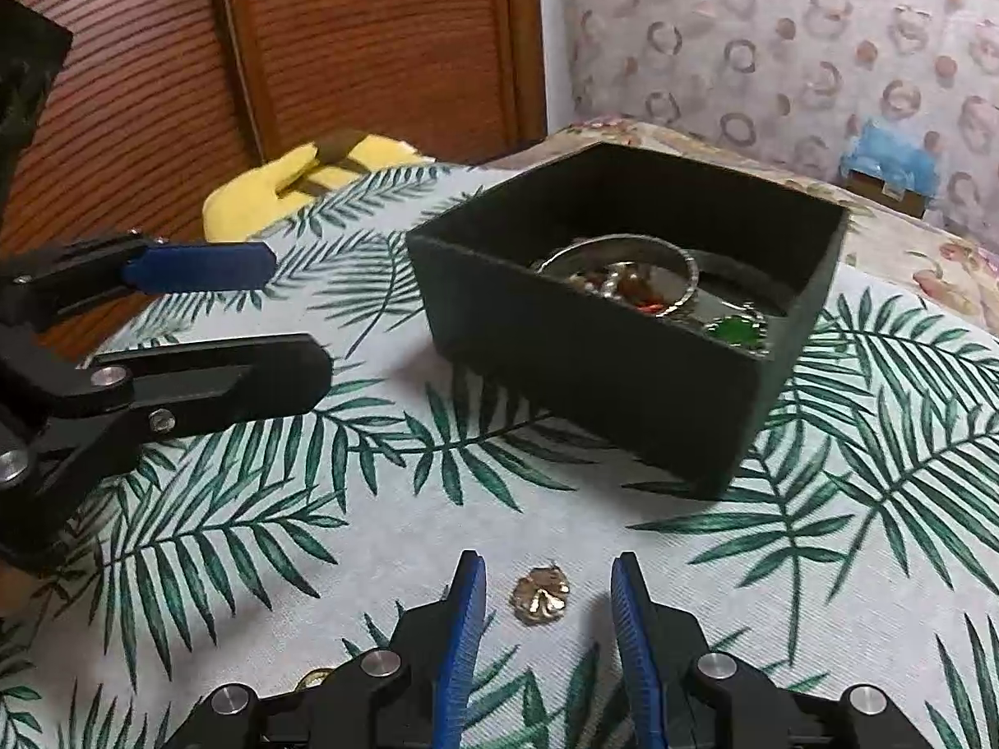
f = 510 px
Input: How broad is the jewelry at (539, 595)? (in m)
Output: 0.017 metres
Input: Quick one: the jewelry at (539, 595) or the yellow plush toy, which is farther out from the camera?
Output: the yellow plush toy
